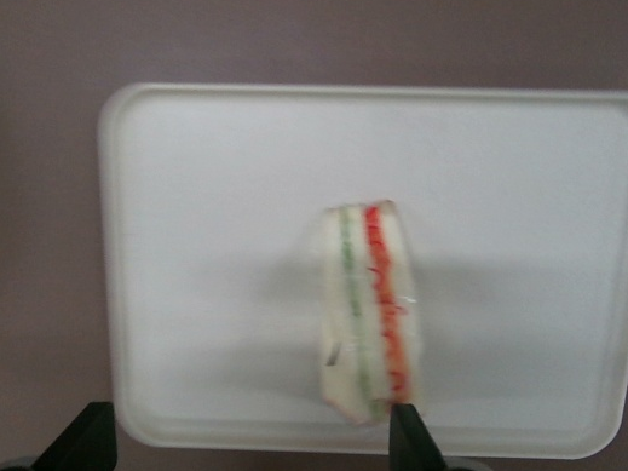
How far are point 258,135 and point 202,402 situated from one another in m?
0.201

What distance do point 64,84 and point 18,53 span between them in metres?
0.035

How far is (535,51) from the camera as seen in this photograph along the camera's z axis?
1.039ft

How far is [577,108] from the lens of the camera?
32.2 cm

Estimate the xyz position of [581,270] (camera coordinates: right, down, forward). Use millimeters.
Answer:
(188, 25, 337)

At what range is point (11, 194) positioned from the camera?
0.320 m

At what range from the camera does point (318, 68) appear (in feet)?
1.032

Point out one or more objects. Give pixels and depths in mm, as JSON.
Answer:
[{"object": "sandwich", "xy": [372, 314], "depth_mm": 310}, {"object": "tray", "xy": [217, 205], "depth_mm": 325}]

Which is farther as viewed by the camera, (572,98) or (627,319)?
(627,319)

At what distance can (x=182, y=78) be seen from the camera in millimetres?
313

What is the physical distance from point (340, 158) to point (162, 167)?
0.122m

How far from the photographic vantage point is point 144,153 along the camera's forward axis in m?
0.318

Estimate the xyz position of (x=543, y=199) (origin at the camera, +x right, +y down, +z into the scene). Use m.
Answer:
(0.157, -0.024, 0.329)

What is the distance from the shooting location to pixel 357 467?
0.357 meters

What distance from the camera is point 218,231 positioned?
0.327 metres

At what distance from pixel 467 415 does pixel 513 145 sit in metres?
0.198

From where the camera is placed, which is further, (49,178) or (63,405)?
(63,405)
